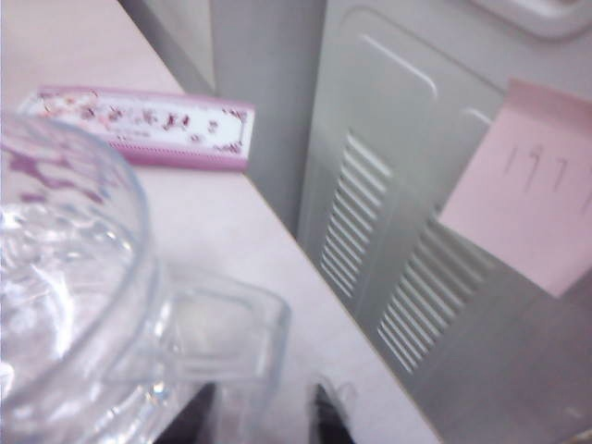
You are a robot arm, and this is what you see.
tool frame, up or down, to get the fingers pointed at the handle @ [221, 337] Down
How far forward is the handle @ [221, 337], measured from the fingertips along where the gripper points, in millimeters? Roughly 60mm
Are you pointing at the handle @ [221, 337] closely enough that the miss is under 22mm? No
